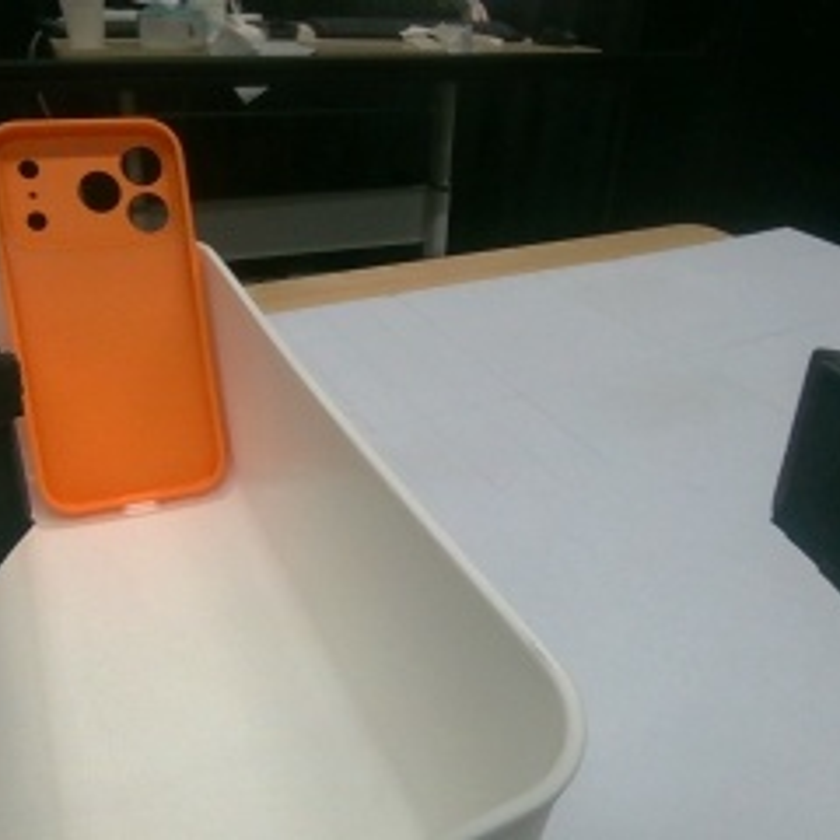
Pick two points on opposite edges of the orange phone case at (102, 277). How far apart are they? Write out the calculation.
Physical size ≈ 15.8 cm
Edge pixels: (75, 120), (143, 506)
Size in the image = √((143 - 75)² + (506 - 120)²) = 392 px
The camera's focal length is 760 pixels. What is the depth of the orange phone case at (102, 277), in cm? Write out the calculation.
Depth = focal length × physical size / size in the image = 760 × 15.8 / 392 = 30.6 cm
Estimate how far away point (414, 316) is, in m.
0.50
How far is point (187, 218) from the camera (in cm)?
31.5
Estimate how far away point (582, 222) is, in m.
2.63
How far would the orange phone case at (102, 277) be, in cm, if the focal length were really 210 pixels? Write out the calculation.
Depth = focal length × physical size / size in the image = 210 × 15.8 / 392 = 8.5 cm
